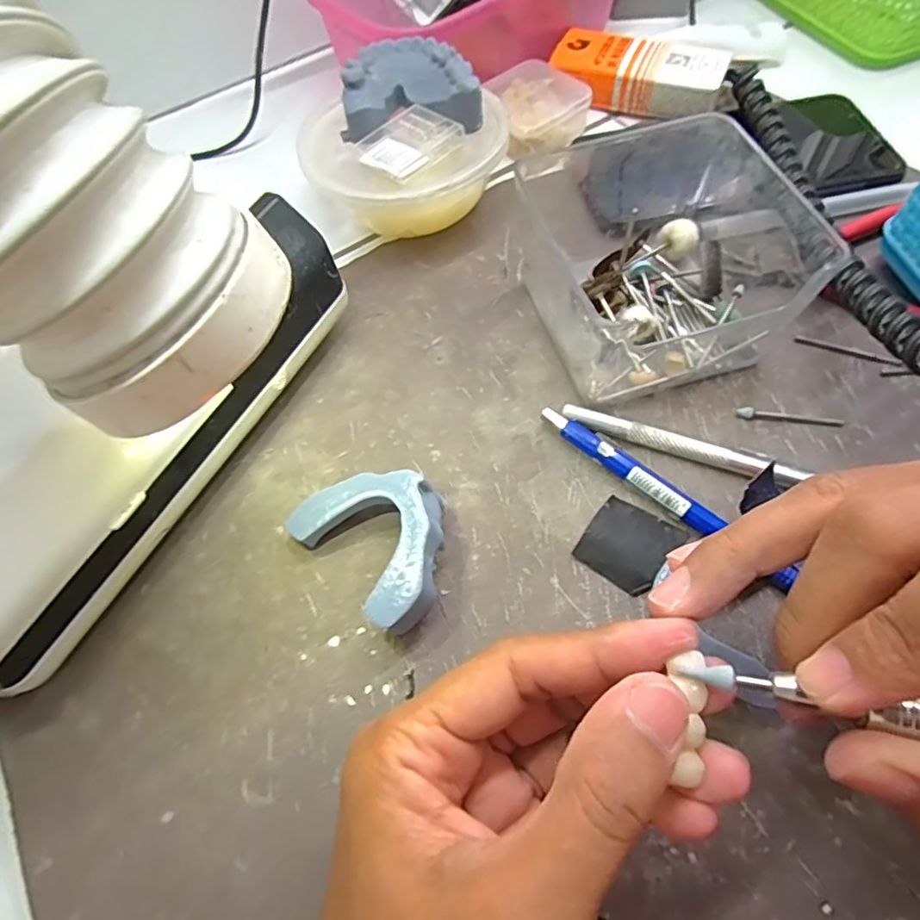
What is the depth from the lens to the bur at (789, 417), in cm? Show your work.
Edges: (734, 413), (844, 422)
Physical span across the line of sight ≈ 4.6 cm
Span in the image = √((844 - 734)² + (422 - 413)²) = 110 px
Focal length ≈ 580 px
Distance from the camera = focal length · physical span / span in the image = 580 · 4.6 / 110 = 24.3 cm
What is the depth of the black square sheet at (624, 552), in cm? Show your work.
Edges: (592, 518), (662, 565)
Physical span across the line of sight ≈ 3.2 cm
Span in the image = √((662 - 592)² + (565 - 518)²) = 84 px
Distance from the camera = focal length · physical span / span in the image = 580 · 3.2 / 84 = 22.1 cm
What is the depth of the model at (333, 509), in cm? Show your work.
Edges: (314, 494), (426, 614)
Physical span across the line of sight ≈ 6.1 cm
Span in the image = √((426 - 314)² + (614 - 494)²) = 164 px
Distance from the camera = focal length · physical span / span in the image = 580 · 6.1 / 164 = 21.6 cm
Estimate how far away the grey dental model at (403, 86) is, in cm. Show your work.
Edges: (342, 93), (481, 93)
Physical span across the line of sight ≈ 6.9 cm
Span in the image = 481 - 342 = 139 px
Distance from the camera = focal length · physical span / span in the image = 580 · 6.9 / 139 = 28.8 cm
